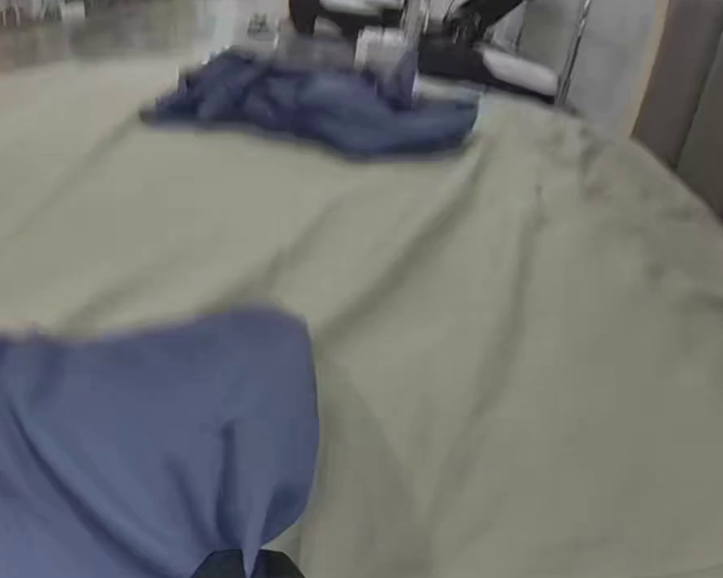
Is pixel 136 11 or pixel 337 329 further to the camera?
pixel 136 11

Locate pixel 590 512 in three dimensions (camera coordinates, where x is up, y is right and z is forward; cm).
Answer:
(-10.2, 11.9, 19.9)

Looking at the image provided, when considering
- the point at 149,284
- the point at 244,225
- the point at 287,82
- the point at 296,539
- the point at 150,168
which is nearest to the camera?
the point at 296,539

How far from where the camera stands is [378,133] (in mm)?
451

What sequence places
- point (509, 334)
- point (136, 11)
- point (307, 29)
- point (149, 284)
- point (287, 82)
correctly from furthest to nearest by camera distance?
1. point (136, 11)
2. point (307, 29)
3. point (287, 82)
4. point (509, 334)
5. point (149, 284)

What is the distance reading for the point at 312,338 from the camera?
24.4 centimetres

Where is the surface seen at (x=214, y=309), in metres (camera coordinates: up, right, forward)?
(-0.010, -0.080, 0.245)

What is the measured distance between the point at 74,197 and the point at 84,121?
0.628 ft

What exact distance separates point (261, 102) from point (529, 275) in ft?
1.01

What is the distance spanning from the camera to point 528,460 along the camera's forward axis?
8.44 inches

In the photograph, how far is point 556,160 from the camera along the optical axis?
572 millimetres

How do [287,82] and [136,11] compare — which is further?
[136,11]

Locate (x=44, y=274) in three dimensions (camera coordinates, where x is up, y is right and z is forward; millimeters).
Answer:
(16, -194, 243)

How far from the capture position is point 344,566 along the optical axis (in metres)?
0.16

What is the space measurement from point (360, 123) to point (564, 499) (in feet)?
1.23

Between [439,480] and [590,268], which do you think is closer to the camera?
[439,480]

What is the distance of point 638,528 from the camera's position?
0.20 m

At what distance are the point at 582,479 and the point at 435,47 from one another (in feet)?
7.51

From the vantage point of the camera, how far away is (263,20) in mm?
3582

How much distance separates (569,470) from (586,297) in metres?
0.16

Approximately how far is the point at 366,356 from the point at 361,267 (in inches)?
3.01

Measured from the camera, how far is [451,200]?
407 millimetres

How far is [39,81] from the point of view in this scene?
57.8cm
